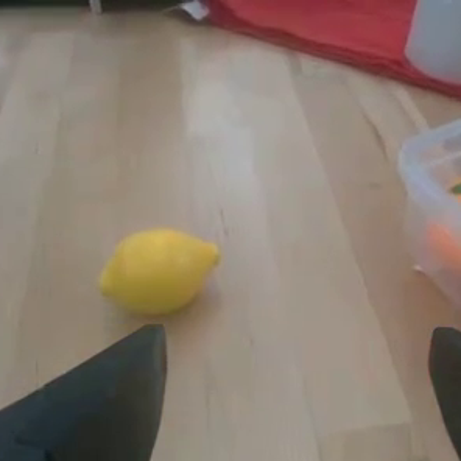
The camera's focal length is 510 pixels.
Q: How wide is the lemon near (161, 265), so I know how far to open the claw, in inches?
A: 1.8 in wide.
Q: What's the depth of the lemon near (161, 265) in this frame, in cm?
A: Roughly 24.6 cm from the viewpoint.
